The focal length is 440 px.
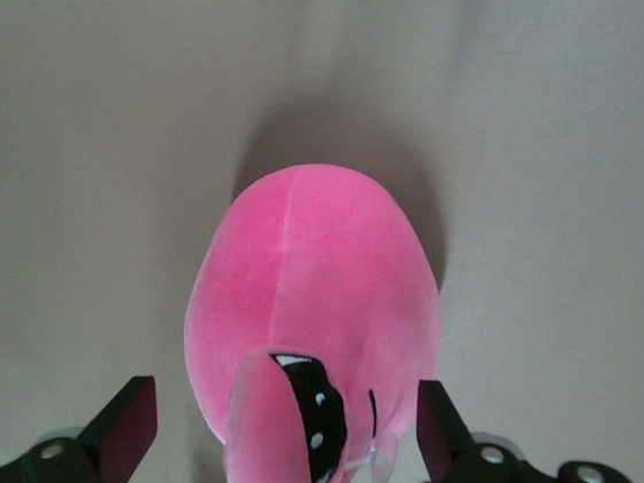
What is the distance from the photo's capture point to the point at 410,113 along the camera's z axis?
240mm

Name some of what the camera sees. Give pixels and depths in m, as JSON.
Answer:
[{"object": "toy", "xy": [312, 302], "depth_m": 0.164}]

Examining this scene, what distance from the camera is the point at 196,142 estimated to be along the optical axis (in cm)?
28.5

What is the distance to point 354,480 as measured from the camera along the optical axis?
1.171 feet

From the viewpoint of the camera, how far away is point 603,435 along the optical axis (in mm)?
280

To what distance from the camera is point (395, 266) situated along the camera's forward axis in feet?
0.604

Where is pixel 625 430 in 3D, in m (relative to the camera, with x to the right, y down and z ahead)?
(0.187, 0.117, 0.274)

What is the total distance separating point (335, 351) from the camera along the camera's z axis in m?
0.158

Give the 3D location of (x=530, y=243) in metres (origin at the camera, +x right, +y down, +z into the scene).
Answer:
(0.116, 0.001, 0.248)

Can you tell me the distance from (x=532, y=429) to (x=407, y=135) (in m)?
0.210

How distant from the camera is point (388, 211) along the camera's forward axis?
20.1 centimetres

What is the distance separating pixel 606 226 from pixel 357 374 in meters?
0.164

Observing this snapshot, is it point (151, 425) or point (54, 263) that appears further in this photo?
point (54, 263)

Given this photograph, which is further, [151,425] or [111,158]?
[111,158]

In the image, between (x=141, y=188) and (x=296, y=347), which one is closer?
(x=296, y=347)

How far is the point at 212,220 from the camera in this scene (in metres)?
0.304

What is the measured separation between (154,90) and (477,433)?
1.029ft
